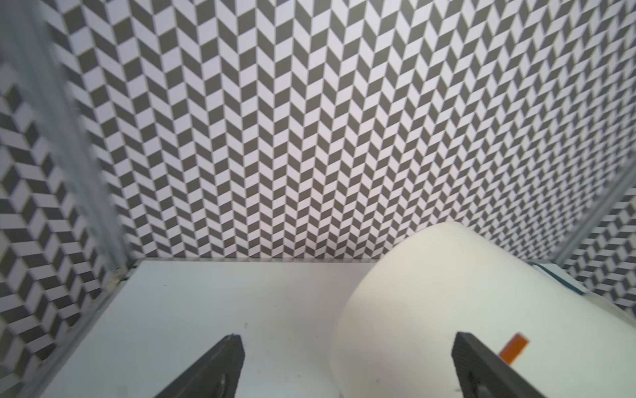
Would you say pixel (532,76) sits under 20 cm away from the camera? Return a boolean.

False

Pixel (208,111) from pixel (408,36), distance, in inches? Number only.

13.7

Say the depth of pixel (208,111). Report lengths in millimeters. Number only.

374

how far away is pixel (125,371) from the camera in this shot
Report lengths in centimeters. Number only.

30.2

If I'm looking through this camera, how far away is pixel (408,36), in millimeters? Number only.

359

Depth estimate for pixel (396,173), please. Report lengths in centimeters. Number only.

48.8

